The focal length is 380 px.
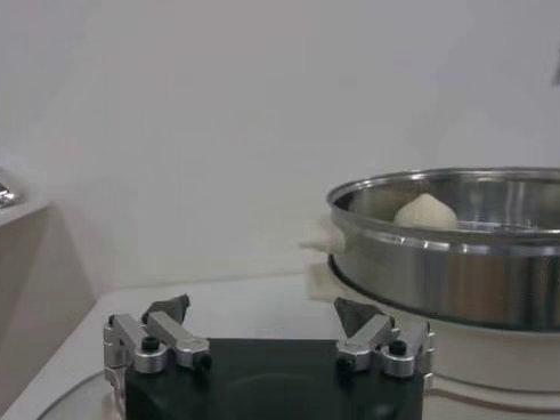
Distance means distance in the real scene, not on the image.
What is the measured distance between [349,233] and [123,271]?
556mm

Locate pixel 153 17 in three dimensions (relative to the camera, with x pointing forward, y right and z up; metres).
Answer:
(0.633, -0.220, 0.333)

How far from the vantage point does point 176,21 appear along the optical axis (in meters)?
0.638

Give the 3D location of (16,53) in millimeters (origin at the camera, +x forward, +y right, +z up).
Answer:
(627, -470, 280)

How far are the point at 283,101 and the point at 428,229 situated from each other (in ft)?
1.509

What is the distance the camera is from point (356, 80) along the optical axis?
68.7 centimetres

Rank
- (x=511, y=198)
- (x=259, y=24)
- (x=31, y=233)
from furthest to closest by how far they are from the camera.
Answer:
(x=31, y=233), (x=259, y=24), (x=511, y=198)

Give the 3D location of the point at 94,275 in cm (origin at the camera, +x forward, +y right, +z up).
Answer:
(73.9, -38.2, -13.5)

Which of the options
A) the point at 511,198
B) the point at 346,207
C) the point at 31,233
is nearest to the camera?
the point at 346,207

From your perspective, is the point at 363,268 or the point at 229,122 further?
the point at 229,122

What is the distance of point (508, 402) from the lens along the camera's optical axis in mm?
301

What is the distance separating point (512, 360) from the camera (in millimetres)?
291

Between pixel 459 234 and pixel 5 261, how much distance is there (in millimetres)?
821

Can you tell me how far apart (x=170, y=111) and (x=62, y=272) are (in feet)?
1.307

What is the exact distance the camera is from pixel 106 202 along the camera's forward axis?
2.312 ft

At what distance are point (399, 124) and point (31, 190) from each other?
27.99 inches

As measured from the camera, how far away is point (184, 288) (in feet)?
2.399

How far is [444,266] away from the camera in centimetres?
29.0

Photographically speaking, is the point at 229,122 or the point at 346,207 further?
the point at 229,122

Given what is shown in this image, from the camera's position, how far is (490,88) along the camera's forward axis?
712 mm

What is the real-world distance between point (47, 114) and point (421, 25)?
0.691 meters

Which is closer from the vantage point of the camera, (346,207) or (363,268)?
(363,268)

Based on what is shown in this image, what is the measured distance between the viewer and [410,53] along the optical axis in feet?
2.244
